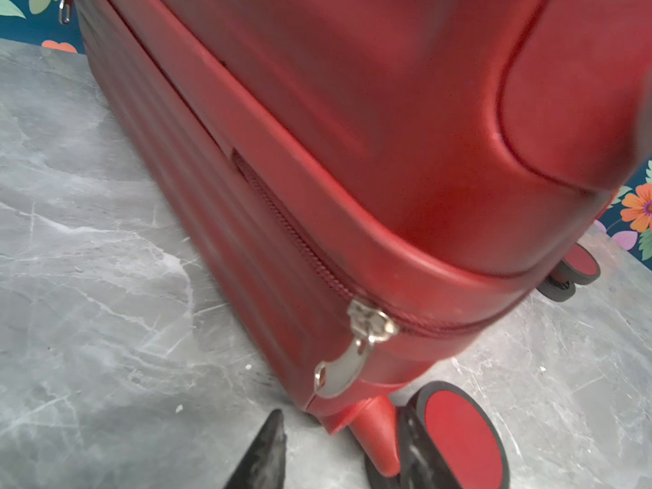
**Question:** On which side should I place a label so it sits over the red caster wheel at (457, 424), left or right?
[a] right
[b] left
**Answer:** [a] right

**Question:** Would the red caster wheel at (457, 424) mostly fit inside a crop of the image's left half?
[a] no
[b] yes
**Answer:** [a] no

